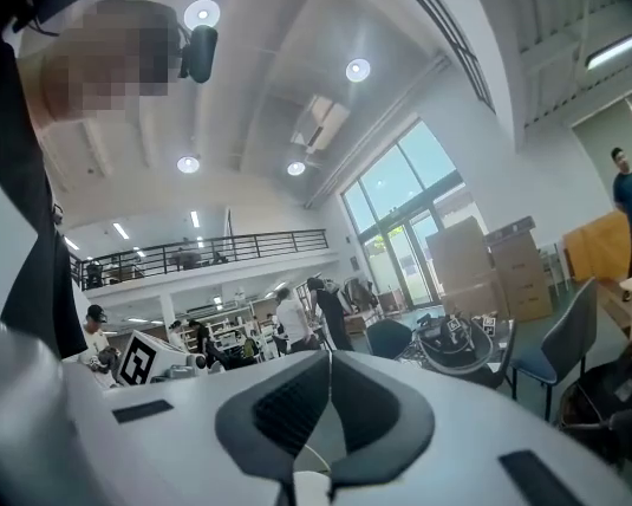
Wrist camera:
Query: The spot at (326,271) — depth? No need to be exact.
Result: Approximately 21 ft.
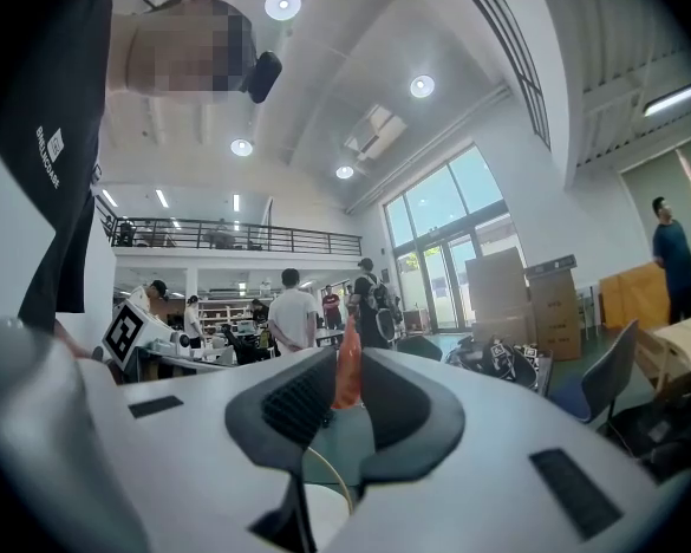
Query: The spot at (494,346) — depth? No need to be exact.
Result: Approximately 2 ft.
